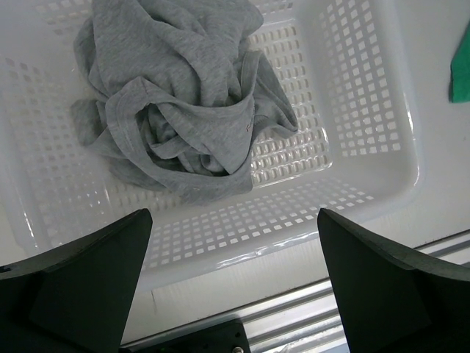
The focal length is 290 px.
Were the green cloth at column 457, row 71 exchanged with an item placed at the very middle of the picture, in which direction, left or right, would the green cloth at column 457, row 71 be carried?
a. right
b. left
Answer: b. left
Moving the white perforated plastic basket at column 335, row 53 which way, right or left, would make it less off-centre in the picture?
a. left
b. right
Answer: a. left
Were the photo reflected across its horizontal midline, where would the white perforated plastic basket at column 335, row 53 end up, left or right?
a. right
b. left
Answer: a. right
